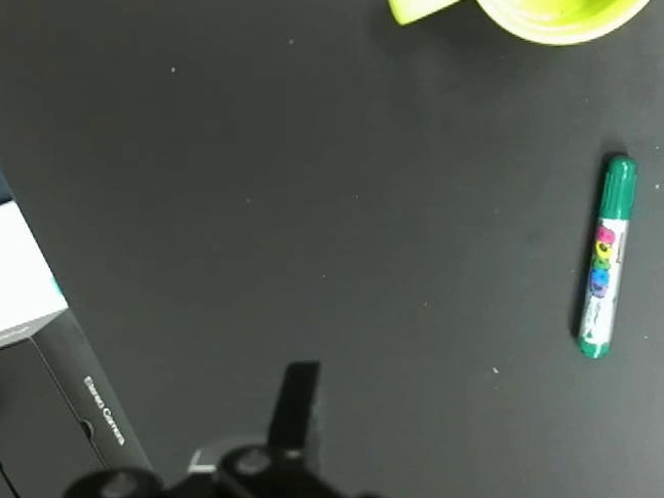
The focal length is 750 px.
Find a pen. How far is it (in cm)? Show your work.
Position in the image: (619, 173)
Opposite edges: (591, 358), (623, 156)
Apparent size = sqrt((623 - 591)^2 + (358 - 156)^2) = 205 px
Actual size ≈ 11.9 cm
Distance from the camera = focal length * actual size / apparent size = 750 * 11.9 / 205 = 43.5 cm
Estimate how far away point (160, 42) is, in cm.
41.9
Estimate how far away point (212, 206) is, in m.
0.45
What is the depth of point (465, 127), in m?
0.42
